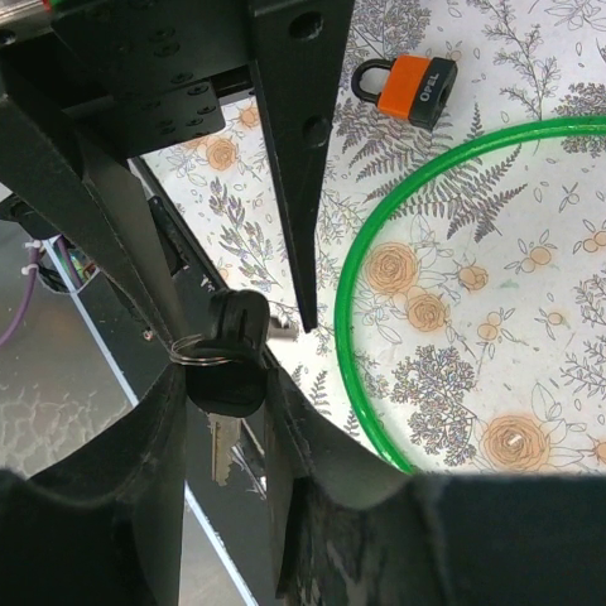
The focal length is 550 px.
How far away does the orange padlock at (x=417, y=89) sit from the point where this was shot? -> Around 379 mm
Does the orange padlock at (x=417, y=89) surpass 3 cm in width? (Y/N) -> Y
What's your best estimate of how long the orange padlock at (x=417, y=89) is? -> Around 71 mm
